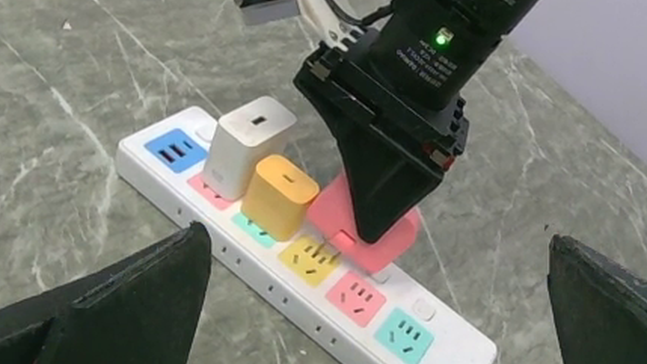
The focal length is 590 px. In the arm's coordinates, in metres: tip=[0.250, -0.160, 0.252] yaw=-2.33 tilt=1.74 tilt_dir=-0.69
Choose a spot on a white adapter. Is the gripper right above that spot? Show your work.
White adapter: at (254, 132)
Going straight down, the gripper lands: below the image
Error right in the image ≈ -0.038 m
Error up in the image ≈ 0.215 m
Image right, in the arm's axes = (cos(yaw), sin(yaw)) = (cos(-2.33), sin(-2.33)) = (-0.688, -0.725)
Image up, in the arm's axes = (-sin(yaw), cos(yaw)) = (0.725, -0.688)
Move = error right × image right + error up × image up = -0.038 × (-0.688, -0.725) + 0.215 × (0.725, -0.688) = (0.182, -0.120) m
Goal = tip + move = (0.250, -0.160) + (0.182, -0.120) = (0.432, -0.280) m
Distance to move = √(0.182² + (-0.120)²) = 0.218 m
Lined up (within 0.02 m)? 0.218 ≥ 0.02, so no
